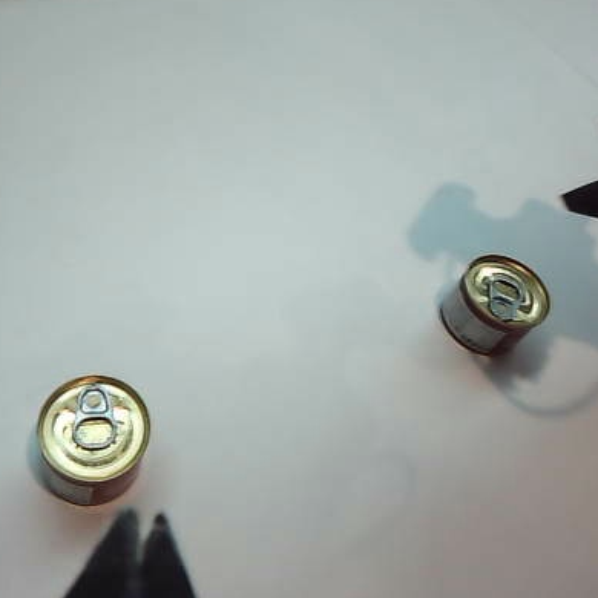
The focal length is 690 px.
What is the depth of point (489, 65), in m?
0.661
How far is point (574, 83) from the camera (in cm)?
66.7
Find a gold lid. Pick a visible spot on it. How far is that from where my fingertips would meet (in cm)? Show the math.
Where the fingertips would meet: pixel (142, 540), depth ≈ 9.5 cm
Gold lid: pixel (94, 423), depth ≈ 32.7 cm
Ahead = object depth − fingertip depth = 32.7 − 9.5 = 23.2 cm
Right of the fingertips ≈ -4.6 cm
Down from the fingertips ≈ 3.9 cm
Straight-line distance = √(ahead² + right² + down²) = √(23.2² + (-4.6)² + 3.9²) = 24.0 cm
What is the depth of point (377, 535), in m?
0.373
